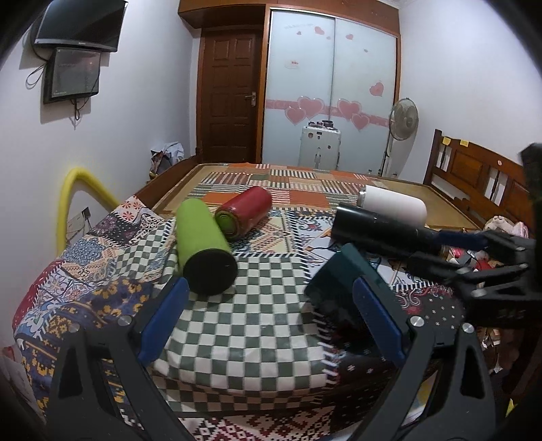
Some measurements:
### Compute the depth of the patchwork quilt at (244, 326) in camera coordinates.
19.1 cm

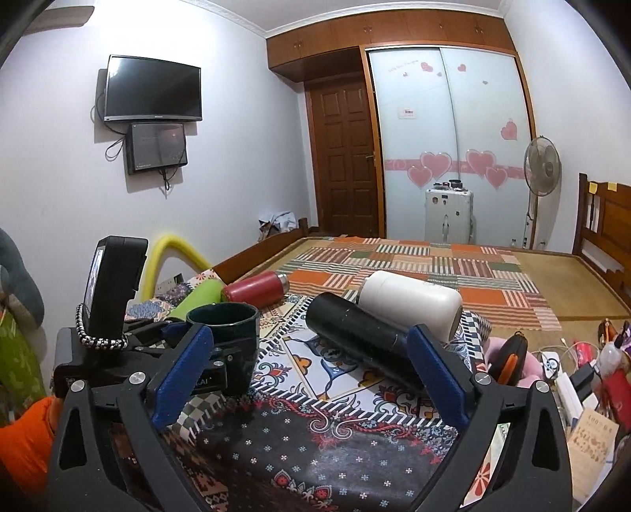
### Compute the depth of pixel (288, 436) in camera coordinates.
18.7 cm

